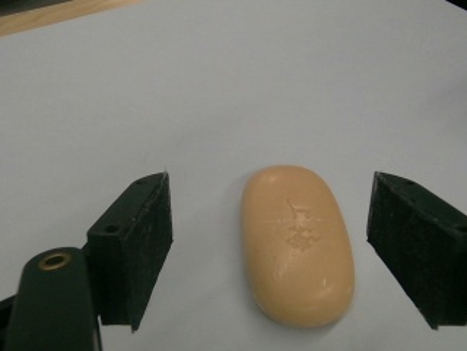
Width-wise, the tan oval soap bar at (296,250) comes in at six centimetres.
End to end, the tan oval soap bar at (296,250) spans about nine centimetres.
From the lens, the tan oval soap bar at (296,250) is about sixteen centimetres away.
